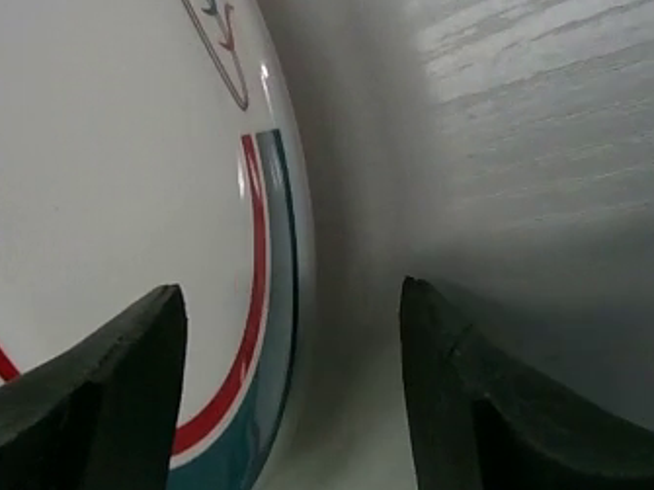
Q1. Which of these is closer to the viewer: point <245, 284> or point <40, 448>?
A1. Point <40, 448>.

Q2. Which of these is closer to the viewer: point <600, 416> or point <369, 446>?
A2. Point <600, 416>.

Q3. Which of these is closer to the viewer: point <40, 383> or point <40, 262>?
A3. Point <40, 383>.

Q4. What distance is there between point <245, 284> and point <166, 297>? (Unit: mm) No need to be exact. Say it as you would aloud.
A4. Forty-eight millimetres.

Q5. Along the viewing direction, how far away is point <166, 297>? (Unit: mm) No need to be exact. Say it as you would aloud.
A5. One hundred thirty-seven millimetres.

